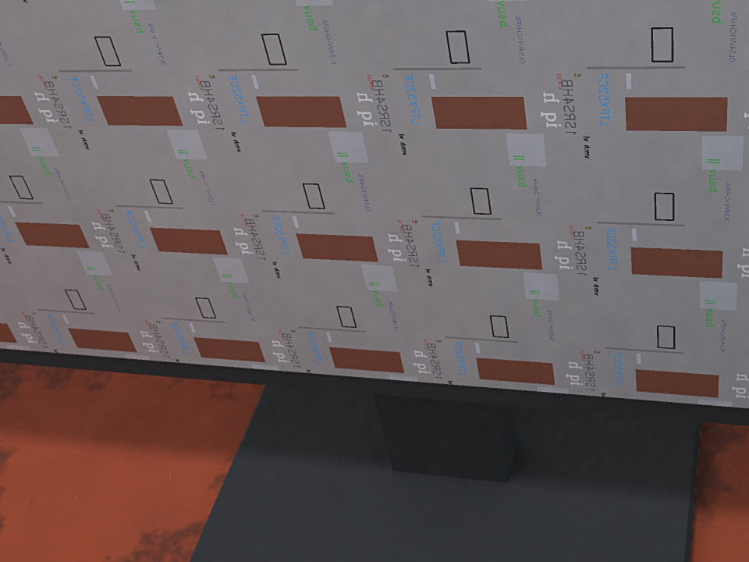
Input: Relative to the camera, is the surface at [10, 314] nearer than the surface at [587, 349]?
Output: No
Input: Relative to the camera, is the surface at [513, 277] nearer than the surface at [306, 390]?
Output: Yes
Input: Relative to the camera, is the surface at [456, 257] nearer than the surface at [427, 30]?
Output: No
